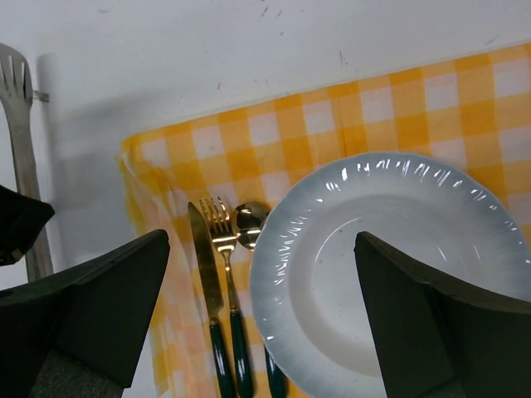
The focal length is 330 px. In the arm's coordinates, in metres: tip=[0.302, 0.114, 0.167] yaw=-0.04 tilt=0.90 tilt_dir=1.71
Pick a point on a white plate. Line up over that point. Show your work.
White plate: pixel (413, 201)
Spot straight below the gripper: (297, 222)
Offset right in the picture ≈ 0.089 m
Offset up in the picture ≈ 0.017 m
Picture right, in the arm's axes = (cos(yaw), sin(yaw)) = (cos(-0.04), sin(-0.04)) = (0.999, -0.040)
Picture up, in the arm's axes = (-sin(yaw), cos(yaw)) = (0.040, 0.999)
Move = offset right × picture right + offset up × picture up = 0.089 × (0.999, -0.040) + 0.017 × (0.040, 0.999) = (0.090, 0.013) m
Target = tip + move = (0.302, 0.114) + (0.090, 0.013) = (0.392, 0.127) m
Distance to move = √(0.090² + 0.013²) = 0.091 m
Lined up already (within 0.02 m)? 0.091 ≥ 0.02, so no
